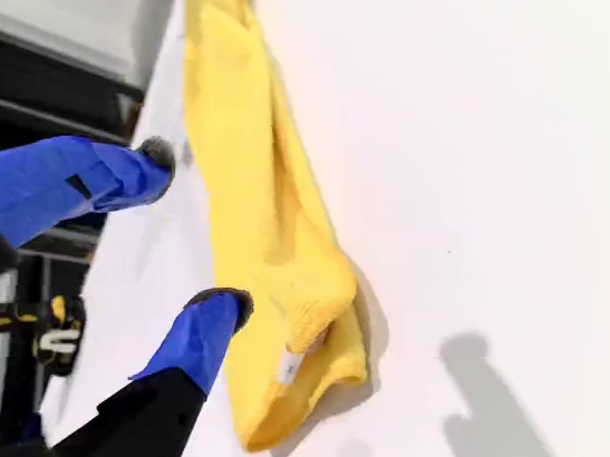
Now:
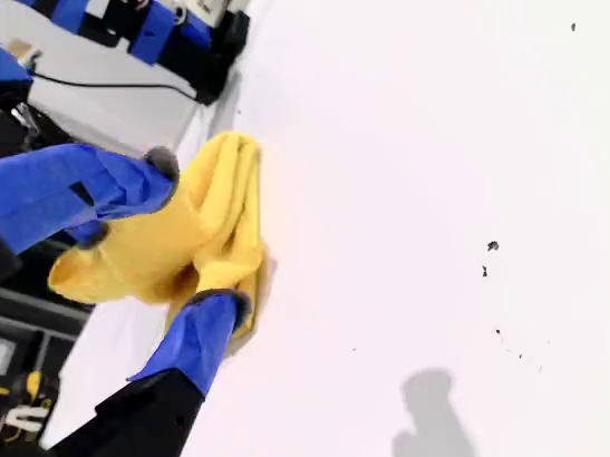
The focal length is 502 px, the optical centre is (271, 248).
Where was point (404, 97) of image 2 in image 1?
out of view
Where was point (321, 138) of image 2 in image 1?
[361, 25]
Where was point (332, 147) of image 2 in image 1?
[378, 34]
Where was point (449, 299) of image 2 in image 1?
[560, 190]
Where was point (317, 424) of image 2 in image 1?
[410, 327]
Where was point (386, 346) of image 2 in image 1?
[485, 245]
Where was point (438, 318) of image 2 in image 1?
[549, 211]
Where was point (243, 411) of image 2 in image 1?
hidden
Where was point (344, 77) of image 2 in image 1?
out of view
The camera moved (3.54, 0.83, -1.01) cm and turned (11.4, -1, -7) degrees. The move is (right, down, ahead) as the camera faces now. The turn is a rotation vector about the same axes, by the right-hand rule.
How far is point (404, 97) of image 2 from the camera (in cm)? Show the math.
Match in image 1: out of view, so can't triangulate
Estimated depth ≈ 24.3 cm
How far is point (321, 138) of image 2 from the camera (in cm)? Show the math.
Match in image 1: (361, 25)
Lens distortion: small
With the camera's turn undone = (361, 25) rotated by (-11.4, 1, 7) degrees = (383, 148)
Disparity in x = 383 - 321 = 62 px
Pixels from centre = 383 - 271 = 112 px
Depth = (focal length × move right - pixels from centre × move ahead) / disparity = (502 × 3.54 - 112 × (-1.01)) / 62 = (1777.08 - (-113.12)) / 62 = 1890.2 / 62 = 30.5 cm
